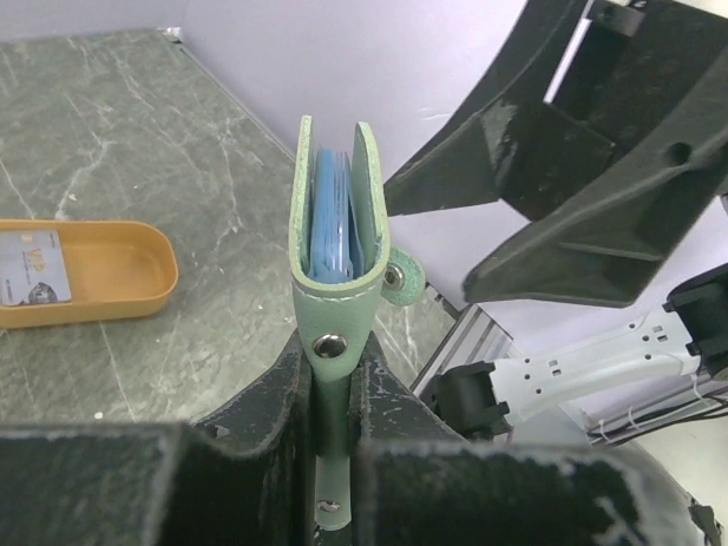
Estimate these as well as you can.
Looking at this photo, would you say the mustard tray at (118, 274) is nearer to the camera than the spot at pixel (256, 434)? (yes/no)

no

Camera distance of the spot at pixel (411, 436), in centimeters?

7.4 cm from the camera.

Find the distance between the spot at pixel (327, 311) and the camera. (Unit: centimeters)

Around 9.6 cm.

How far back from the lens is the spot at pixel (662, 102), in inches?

About 7.3 in from the camera.

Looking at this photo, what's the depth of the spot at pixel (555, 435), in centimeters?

It's about 78.2 cm away.

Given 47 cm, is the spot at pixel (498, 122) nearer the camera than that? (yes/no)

yes

